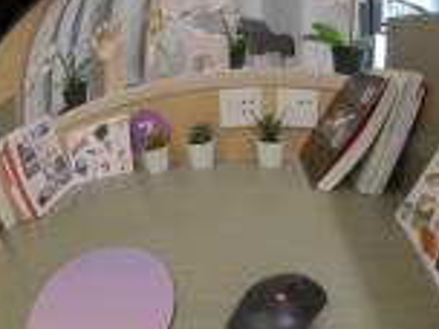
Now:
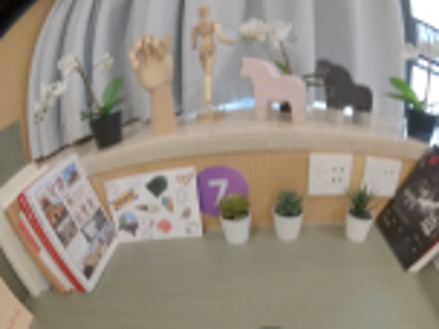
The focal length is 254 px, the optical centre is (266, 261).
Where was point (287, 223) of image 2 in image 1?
[197, 151]
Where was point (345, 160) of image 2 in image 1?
[254, 93]
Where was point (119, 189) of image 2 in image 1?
[76, 138]
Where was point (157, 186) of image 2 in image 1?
[101, 132]
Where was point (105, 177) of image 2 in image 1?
[67, 130]
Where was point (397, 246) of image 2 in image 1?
[310, 169]
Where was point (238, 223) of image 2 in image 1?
[154, 153]
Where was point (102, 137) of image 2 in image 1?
[70, 101]
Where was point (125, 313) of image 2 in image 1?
[56, 226]
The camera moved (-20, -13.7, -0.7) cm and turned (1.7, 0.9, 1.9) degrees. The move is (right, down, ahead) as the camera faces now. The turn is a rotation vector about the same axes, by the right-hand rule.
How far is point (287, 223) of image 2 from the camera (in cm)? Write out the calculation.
Same point in image 1: (197, 151)
Lens distortion: too large to triangulate
Depth ≈ 48.7 cm
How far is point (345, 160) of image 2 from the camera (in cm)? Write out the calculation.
Same point in image 1: (254, 93)
Lens distortion: too large to triangulate
Depth ≈ 46.0 cm
